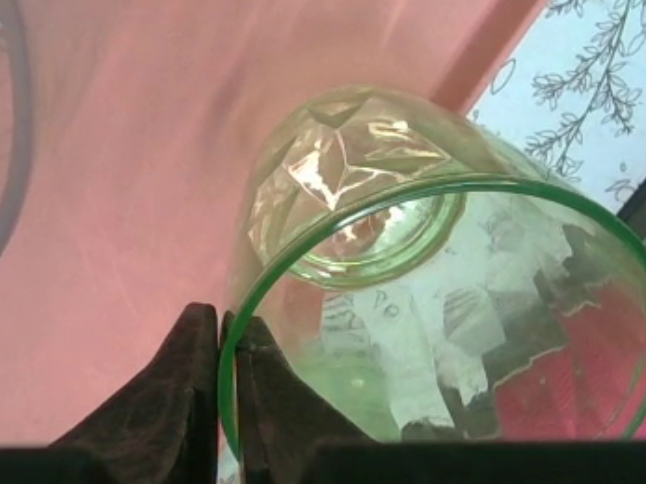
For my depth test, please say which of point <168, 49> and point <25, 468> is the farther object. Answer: Point <168, 49>
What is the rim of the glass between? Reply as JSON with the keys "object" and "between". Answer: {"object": "rim of the glass", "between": "two dark gripper fingers"}
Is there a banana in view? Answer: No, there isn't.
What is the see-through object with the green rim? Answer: It is a clear, green-tinted drinking glass with a faceted pattern near its base.
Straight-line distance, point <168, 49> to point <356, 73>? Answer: Around 0.056 meters
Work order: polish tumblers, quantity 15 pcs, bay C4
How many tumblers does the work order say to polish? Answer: 15 pcs
